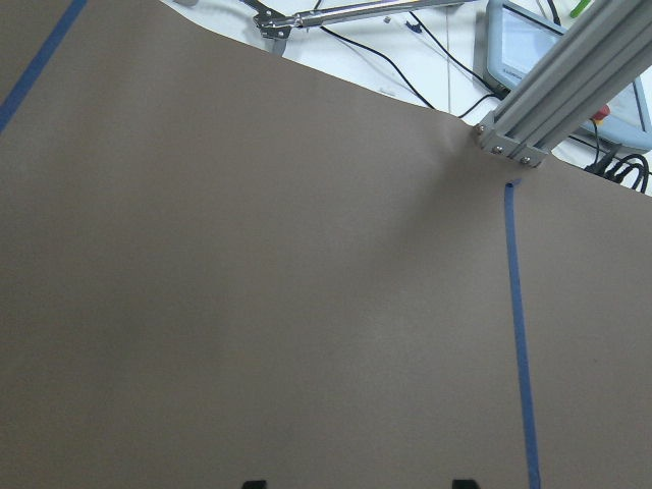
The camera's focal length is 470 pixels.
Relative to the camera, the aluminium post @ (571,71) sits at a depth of 14.8 inches.
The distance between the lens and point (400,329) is 13.3 inches.
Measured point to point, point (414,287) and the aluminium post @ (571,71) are 8.4 inches apart.
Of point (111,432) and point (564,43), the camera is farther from point (564,43).
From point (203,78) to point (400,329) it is 9.9 inches.
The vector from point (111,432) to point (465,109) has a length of 23.1 inches.
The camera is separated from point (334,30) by 25.4 inches.
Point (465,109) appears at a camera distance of 25.9 inches.
